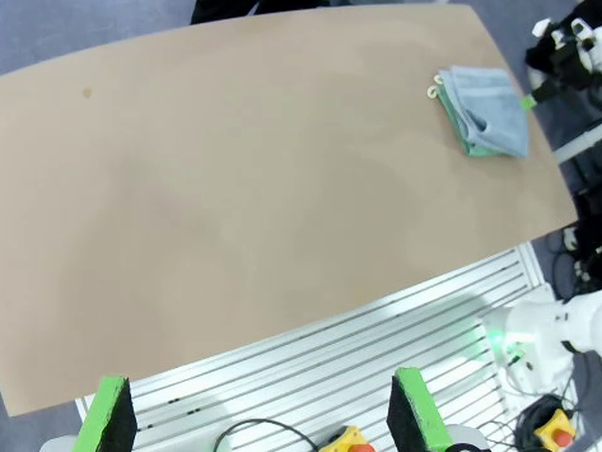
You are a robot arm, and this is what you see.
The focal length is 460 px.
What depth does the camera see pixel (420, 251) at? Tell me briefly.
Roughly 81.0 centimetres.
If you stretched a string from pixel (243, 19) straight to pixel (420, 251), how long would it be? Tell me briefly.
56.6 centimetres or so.
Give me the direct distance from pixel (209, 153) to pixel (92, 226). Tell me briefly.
Looks like 22.9 centimetres.
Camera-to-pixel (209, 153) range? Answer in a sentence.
It's 76.3 centimetres away.
